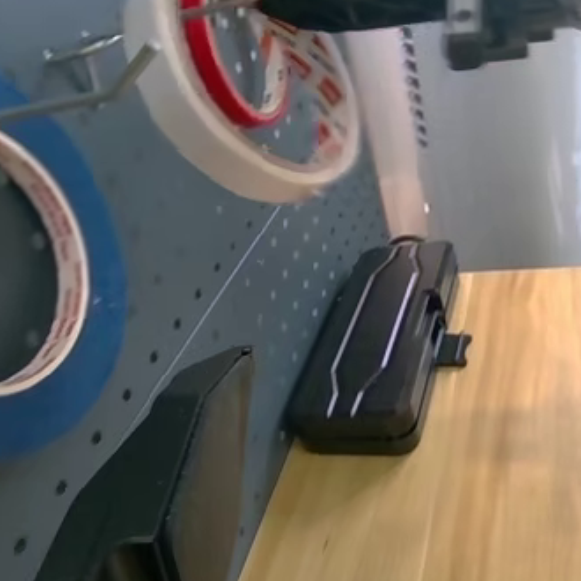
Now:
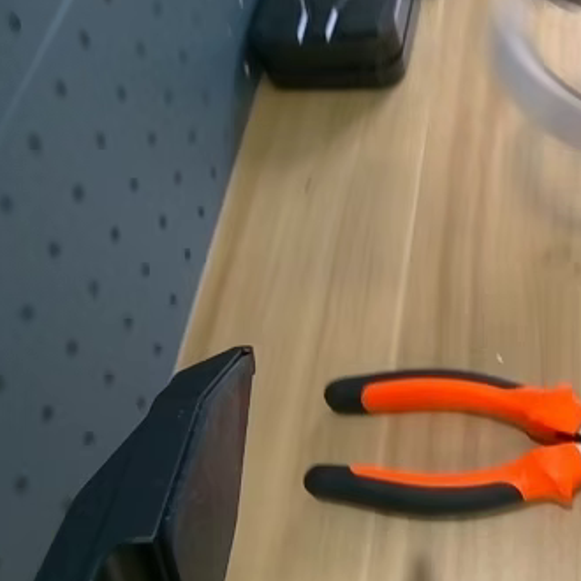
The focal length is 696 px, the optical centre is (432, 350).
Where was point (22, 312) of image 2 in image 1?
out of view
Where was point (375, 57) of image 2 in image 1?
[393, 430]
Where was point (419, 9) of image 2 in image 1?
[434, 387]
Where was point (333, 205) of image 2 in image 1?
[346, 565]
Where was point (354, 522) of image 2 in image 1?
out of view
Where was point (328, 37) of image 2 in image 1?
[353, 413]
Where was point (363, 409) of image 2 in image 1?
out of view
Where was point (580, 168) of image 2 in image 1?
[574, 535]
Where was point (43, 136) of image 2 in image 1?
hidden
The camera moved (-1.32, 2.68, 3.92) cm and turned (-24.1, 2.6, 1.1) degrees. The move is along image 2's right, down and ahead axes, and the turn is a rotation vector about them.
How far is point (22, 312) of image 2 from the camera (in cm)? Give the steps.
In image 1: out of view, so can't triangulate
Estimated depth ≈ 21.2 cm
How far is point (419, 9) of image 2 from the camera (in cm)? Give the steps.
In image 1: (434, 387)
Lens distortion: small
Corrected for the turn = (434, 387) rotated by (24.1, -2.6, -1.1) degrees = (399, 82)
Parallax in y = 82 − 9 = 73 px
Pixels from centre = 82 − 350 = -268 px
Depth = (focal length × move down − pixels from centre × move ahead) / parallax = (696 × 2.68 − (-268) × 3.92) / 73 = (1865.28 − (-1050.56)) / 73 = 2915.84 / 73 = 39.9 cm
